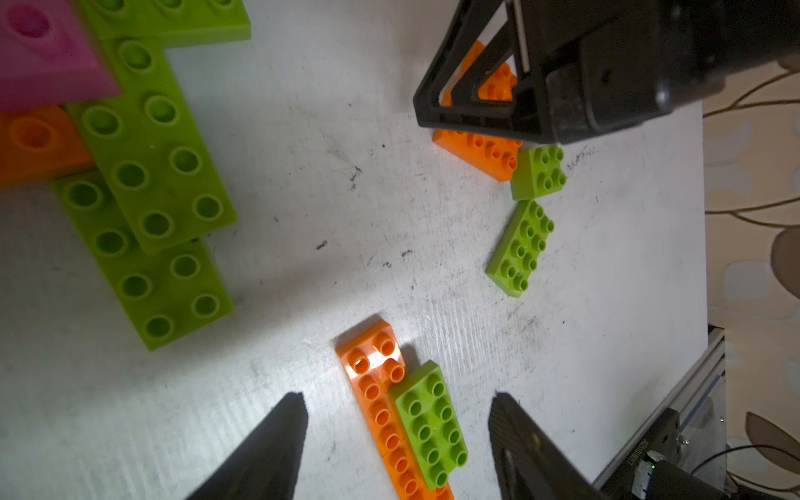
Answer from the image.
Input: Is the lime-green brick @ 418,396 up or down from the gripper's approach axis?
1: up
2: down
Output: 2
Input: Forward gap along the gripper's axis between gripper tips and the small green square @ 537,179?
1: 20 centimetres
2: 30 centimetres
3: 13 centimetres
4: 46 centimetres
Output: 3
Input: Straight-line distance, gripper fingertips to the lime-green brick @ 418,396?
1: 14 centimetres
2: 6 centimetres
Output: 2
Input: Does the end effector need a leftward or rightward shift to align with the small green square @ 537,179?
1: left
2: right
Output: 2
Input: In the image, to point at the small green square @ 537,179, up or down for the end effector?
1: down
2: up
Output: 2
